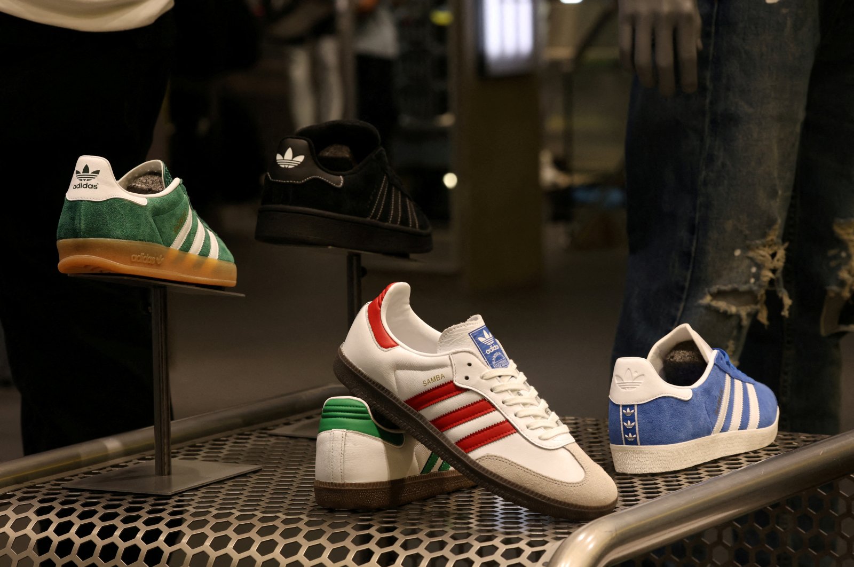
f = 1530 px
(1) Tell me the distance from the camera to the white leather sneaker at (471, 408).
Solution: 4.6 ft.
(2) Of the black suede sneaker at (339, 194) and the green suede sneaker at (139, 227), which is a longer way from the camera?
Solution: The black suede sneaker.
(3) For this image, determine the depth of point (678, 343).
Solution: 5.3 ft.
